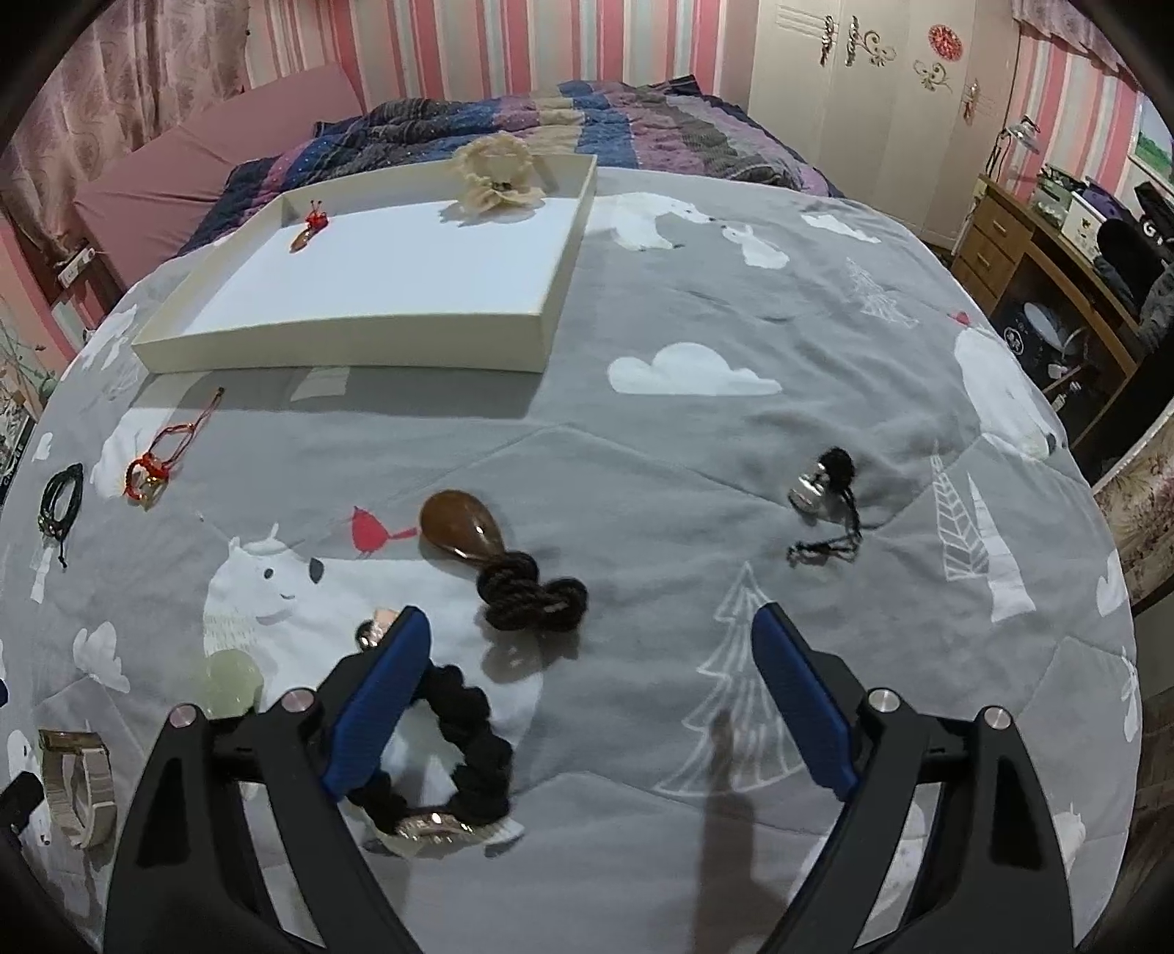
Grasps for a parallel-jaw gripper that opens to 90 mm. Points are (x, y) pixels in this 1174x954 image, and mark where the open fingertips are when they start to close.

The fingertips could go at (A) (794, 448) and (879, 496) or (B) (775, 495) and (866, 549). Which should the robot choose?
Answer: A

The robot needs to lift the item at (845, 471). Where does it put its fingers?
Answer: [[775, 477], [879, 478]]

